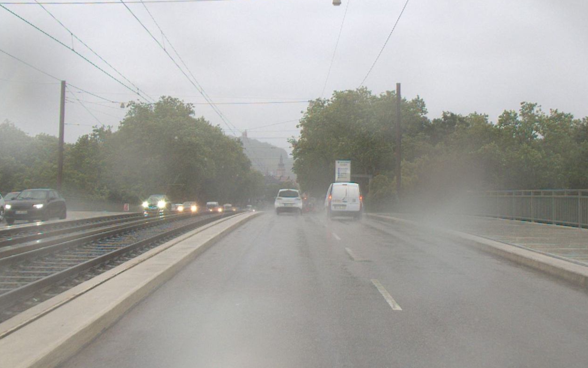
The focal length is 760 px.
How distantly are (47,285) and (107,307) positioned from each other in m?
2.44

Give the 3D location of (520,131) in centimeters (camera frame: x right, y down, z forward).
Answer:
(2363, -527, 7843)

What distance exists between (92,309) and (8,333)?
1266mm

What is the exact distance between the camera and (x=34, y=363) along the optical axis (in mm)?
5764

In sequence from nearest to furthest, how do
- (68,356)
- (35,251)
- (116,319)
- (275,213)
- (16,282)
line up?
(68,356) < (116,319) < (16,282) < (35,251) < (275,213)

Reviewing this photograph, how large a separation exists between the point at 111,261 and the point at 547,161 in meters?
68.2

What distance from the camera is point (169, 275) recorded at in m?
11.6

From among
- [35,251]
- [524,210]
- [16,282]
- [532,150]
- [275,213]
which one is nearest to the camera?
[16,282]

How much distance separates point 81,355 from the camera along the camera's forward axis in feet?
22.1

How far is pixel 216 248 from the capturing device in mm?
17622

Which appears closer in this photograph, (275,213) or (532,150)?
(275,213)

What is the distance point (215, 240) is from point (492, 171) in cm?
6089

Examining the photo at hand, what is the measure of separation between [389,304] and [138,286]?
10.6ft

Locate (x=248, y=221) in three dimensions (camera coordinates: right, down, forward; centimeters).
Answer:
(-196, 151, 3257)

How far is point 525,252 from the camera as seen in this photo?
51.6 feet

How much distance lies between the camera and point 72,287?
35.0 ft

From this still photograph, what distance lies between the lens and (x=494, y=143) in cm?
7617

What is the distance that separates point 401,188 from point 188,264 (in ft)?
220

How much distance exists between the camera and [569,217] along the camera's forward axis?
2529 centimetres

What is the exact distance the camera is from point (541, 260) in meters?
14.1

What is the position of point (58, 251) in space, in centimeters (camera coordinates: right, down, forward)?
(-486, 132, 1576)

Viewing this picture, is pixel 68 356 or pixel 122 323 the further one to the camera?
pixel 122 323

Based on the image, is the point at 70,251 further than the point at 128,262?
Yes
